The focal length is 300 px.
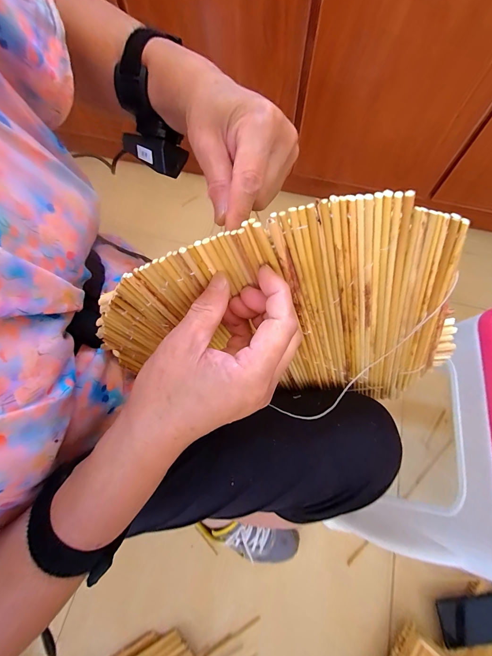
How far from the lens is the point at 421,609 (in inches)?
21.78

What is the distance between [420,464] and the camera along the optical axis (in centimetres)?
66.4

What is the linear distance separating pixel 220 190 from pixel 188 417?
0.500 feet

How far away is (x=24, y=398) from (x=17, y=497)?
0.07 meters

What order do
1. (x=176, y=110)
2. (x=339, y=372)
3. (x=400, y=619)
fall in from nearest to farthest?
(x=176, y=110)
(x=339, y=372)
(x=400, y=619)

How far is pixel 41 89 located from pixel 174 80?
0.10 meters

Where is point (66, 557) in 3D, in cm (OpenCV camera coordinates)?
(-11.1, 14.2, 18.7)

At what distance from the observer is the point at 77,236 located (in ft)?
0.75

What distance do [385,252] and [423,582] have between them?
0.71 metres

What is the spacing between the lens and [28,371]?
195 millimetres

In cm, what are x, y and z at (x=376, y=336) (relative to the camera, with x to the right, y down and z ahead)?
(11.4, 0.7, 26.2)

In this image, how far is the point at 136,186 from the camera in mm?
1216

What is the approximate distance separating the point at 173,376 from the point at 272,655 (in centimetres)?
69.9

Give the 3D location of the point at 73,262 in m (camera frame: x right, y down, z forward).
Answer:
(-0.131, -0.050, 0.229)

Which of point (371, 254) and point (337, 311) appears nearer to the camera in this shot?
point (371, 254)

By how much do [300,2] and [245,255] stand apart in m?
0.64

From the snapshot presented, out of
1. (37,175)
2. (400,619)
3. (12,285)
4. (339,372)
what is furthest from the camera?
(400,619)

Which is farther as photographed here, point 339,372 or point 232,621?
point 232,621

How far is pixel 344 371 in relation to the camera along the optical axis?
31.7cm

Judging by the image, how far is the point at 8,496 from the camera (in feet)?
0.66

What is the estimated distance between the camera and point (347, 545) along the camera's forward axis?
2.056 feet

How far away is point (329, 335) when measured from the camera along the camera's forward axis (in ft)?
0.87
